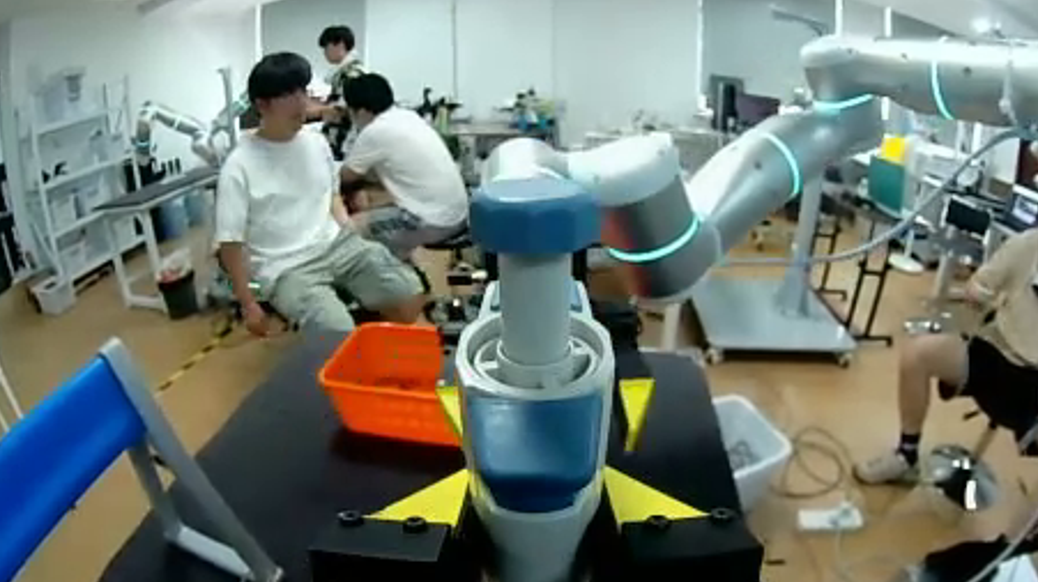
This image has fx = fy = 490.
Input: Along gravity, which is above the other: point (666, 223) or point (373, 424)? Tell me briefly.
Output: Point (666, 223) is higher.
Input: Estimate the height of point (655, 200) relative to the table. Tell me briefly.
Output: Its height is 31.5 cm.
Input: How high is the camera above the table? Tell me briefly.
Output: It's 42.1 cm up.
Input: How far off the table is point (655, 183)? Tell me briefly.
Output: It's 33.1 cm up.
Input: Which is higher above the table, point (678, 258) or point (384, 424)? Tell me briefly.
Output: Point (678, 258) is higher.
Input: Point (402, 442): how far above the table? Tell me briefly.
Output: Its height is 0.0 cm.
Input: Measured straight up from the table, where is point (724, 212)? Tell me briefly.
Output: It's 29.0 cm up.
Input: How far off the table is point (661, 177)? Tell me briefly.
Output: Its height is 33.6 cm.
